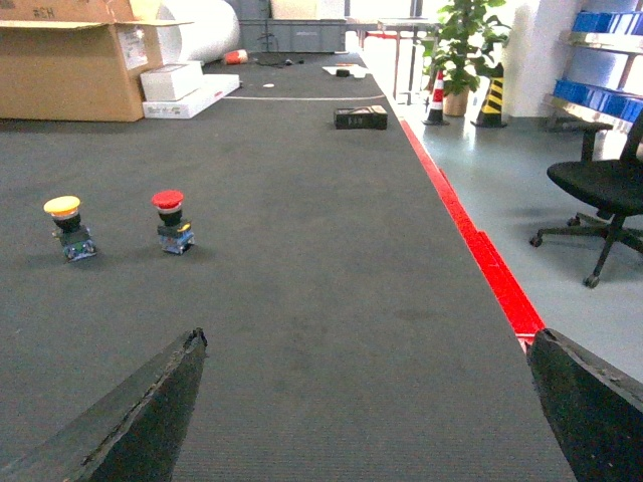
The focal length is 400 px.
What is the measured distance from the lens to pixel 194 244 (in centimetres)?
56.6

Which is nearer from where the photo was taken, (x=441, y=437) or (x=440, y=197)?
(x=441, y=437)

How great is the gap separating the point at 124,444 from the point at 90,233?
61.3 cm

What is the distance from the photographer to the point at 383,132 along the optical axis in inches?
42.27

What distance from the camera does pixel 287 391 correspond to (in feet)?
1.164

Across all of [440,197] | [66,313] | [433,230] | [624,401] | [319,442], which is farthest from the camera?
[440,197]

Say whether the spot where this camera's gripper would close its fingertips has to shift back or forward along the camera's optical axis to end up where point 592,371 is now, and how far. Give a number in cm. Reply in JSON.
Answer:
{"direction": "back", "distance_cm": 2.0}

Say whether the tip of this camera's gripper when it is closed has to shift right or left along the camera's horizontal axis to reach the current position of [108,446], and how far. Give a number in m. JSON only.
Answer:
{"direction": "left", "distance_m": 0.044}

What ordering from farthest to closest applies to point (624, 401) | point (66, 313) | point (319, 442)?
1. point (66, 313)
2. point (319, 442)
3. point (624, 401)

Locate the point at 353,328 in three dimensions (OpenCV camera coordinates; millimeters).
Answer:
(26, 83, 424)

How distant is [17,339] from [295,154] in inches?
25.79

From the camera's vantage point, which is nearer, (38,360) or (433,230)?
(38,360)

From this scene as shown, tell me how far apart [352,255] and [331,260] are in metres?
0.032

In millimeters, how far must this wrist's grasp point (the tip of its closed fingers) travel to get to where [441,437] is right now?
265

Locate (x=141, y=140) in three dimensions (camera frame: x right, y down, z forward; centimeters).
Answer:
(-46.8, -27.6, 100.9)

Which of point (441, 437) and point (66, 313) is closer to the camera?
point (441, 437)

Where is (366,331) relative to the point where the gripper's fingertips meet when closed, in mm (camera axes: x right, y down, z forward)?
(30, 62, 318)

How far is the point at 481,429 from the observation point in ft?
1.066

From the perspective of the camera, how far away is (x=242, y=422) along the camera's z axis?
329 millimetres

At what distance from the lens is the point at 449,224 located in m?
0.639

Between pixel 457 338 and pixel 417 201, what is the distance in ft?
1.159

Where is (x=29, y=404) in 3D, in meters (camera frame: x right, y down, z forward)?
(-0.252, 0.130, 0.341)

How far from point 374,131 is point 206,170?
474 mm

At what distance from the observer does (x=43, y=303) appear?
45.2 cm

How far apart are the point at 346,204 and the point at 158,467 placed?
2.082 feet

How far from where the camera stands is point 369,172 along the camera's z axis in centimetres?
83.2

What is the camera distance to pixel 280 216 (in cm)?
65.4
